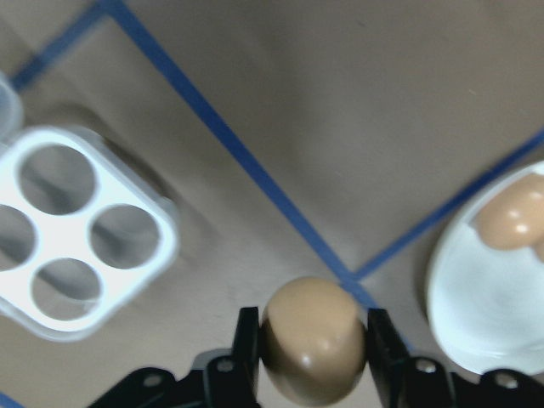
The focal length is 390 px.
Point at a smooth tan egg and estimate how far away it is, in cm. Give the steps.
Pixel: (314, 357)
Opposite edges: (264, 343), (364, 340)
Apparent size = √((364 - 264)² + (343 - 340)²) = 100 px
Physical size ≈ 3.5 cm
Distance from the camera = focal length × physical size / apparent size = 390 × 3.5 / 100 = 13.7 cm
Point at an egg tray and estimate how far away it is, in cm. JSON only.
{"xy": [86, 257], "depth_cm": 22.8}
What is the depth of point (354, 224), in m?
0.273
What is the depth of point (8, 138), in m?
0.213
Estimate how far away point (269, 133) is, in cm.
24.3
